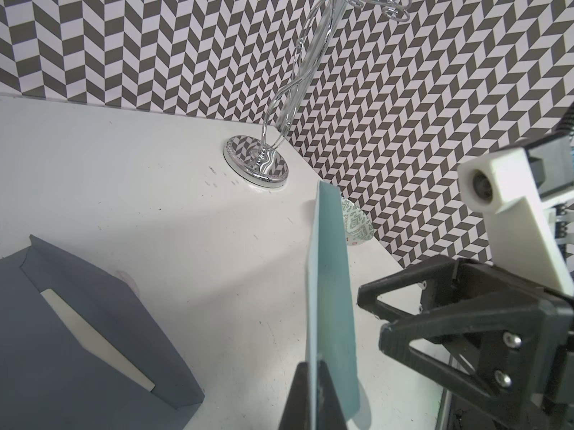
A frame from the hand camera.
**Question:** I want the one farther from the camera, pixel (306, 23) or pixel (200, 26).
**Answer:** My answer is pixel (306, 23).

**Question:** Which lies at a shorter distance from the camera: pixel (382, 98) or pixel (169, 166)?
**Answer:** That's pixel (169, 166).

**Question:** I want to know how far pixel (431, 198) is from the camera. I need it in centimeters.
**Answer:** That's 57.1 cm.

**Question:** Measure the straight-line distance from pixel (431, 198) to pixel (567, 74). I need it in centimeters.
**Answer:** Looks like 28.7 cm.

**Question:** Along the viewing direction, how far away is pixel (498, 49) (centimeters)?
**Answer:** 46.0 cm, roughly.

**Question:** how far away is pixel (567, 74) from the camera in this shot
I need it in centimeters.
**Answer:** Approximately 40.7 cm.

